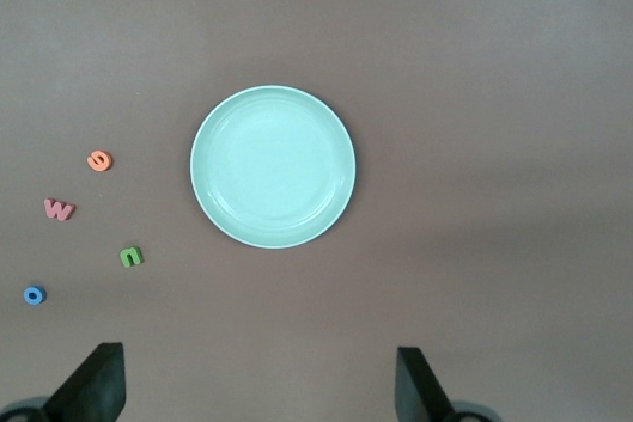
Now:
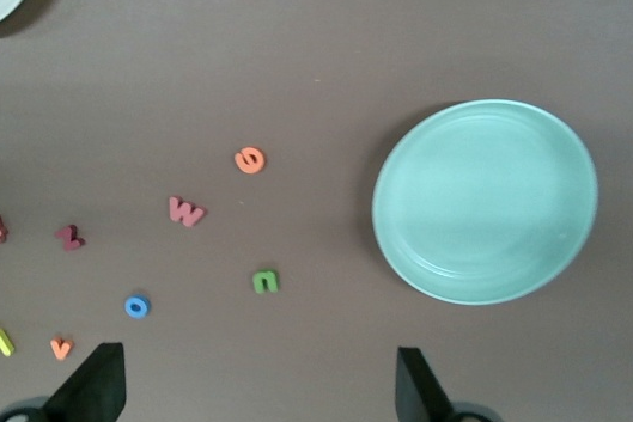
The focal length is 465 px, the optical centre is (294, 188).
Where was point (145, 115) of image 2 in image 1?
[15, 138]
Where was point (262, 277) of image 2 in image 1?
[127, 254]
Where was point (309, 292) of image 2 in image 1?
[167, 261]
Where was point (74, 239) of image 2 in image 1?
out of view
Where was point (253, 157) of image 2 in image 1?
[100, 158]
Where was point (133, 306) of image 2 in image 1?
[30, 295]
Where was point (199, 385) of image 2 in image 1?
hidden
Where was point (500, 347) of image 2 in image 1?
[325, 283]
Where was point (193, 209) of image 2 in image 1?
[64, 206]
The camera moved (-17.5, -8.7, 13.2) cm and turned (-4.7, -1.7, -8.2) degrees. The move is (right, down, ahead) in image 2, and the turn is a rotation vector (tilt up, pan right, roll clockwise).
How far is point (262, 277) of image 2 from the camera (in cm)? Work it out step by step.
Same point in image 1: (127, 254)
Lens distortion: small
Without the rotation = (127, 254) rotated by (4.7, 1.7, 8.2) degrees = (138, 192)
Shift in x = 138 - 262 = -124 px
Pixels from centre = 138 - 294 = -156 px
Depth = (focal length × move right - pixels from centre × move ahead) / shift = (465 × (-17.5) - (-156) × 13.2) / (-124) = (-8137.5 - (-2059.2)) / (-124) = -6078.3 / (-124) = 49.0 cm
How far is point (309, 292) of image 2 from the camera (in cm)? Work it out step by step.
Same point in image 1: (167, 261)
Lens distortion: small
Without the rotation = (167, 261) rotated by (4.7, 1.7, 8.2) degrees = (176, 205)
Shift in x = 176 - 309 = -133 px
Pixels from centre = 176 - 294 = -118 px
Depth = (focal length × move right - pixels from centre × move ahead) / shift = (465 × (-17.5) - (-118) × 13.2) / (-133) = (-8137.5 - (-1557.6)) / (-133) = -6579.9 / (-133) = 49.5 cm
